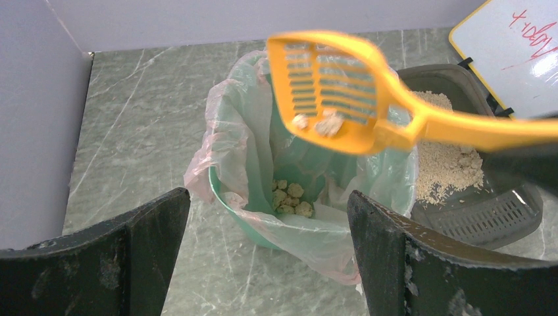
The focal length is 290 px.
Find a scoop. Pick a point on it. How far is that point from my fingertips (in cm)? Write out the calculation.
Where the fingertips would meet: pixel (266, 193), depth ~ 14.9 cm
Scoop: pixel (331, 74), depth ~ 23.4 cm
Ahead = object depth - fingertip depth = 23.4 - 14.9 = 8.5 cm
Right of the fingertips ~ 5.0 cm
Down from the fingertips ~ -8.8 cm
Distance = sqrt(ahead**2 + right**2 + down**2) = sqrt(8.5**2 + 5.0**2 + (-8.8)**2) = 13.2 cm
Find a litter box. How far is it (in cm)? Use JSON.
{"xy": [491, 215], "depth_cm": 46.4}
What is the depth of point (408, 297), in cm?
8.0
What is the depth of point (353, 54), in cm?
19.0
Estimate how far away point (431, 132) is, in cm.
18.4
